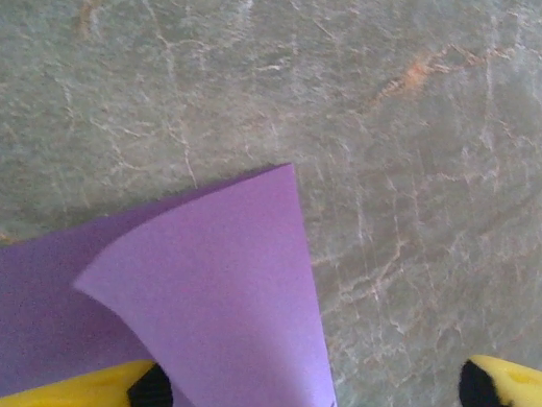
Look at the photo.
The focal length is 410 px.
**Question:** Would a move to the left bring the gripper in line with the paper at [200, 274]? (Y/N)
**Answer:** Y

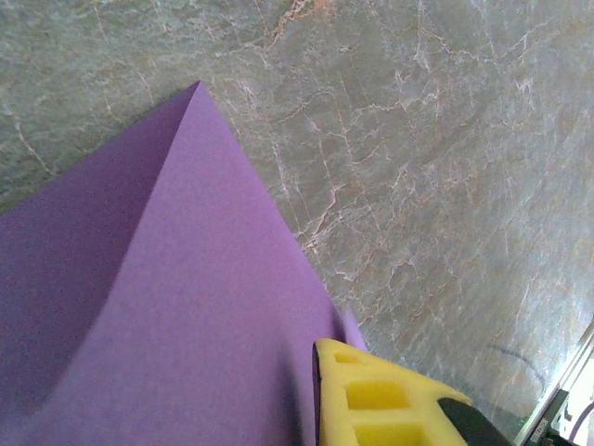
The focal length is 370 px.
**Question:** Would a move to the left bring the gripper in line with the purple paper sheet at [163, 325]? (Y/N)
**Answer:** Y

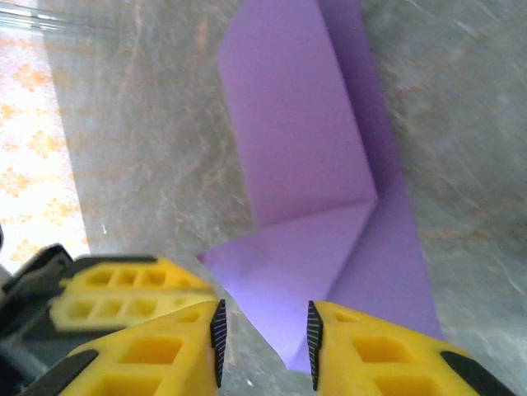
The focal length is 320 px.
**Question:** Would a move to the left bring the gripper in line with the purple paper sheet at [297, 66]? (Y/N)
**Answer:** N

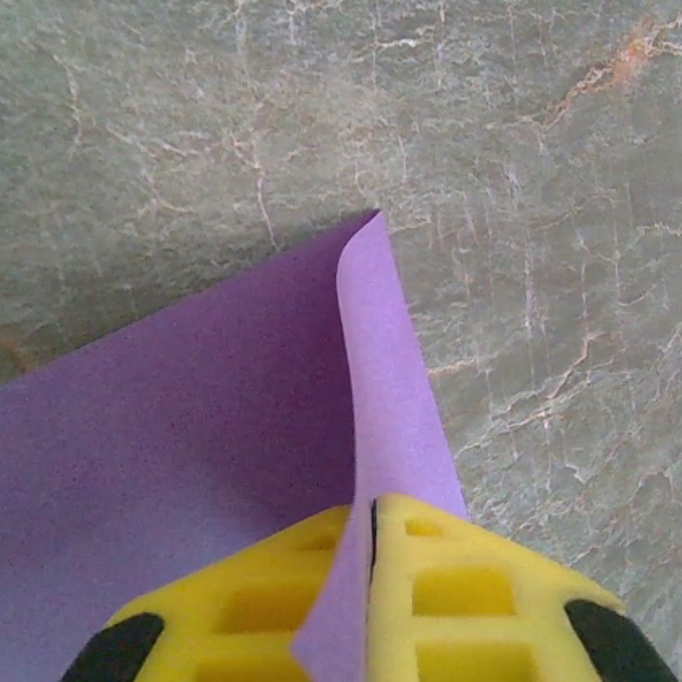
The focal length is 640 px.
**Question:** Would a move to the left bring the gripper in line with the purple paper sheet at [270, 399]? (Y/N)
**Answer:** Y

